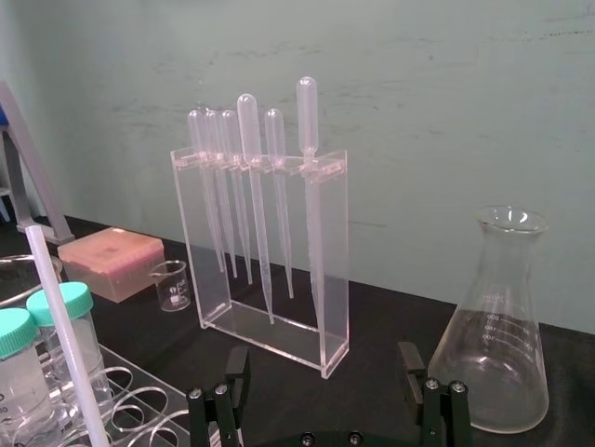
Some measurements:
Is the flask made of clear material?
Yes, the flask is transparent.
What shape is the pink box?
The pink box is rectangular.
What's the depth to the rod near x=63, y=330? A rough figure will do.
Somewhere near 17 cm.
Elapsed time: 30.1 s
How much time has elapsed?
30.1 s
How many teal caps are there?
Two teal caps.
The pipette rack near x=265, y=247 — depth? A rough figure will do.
Looks like 32 cm.
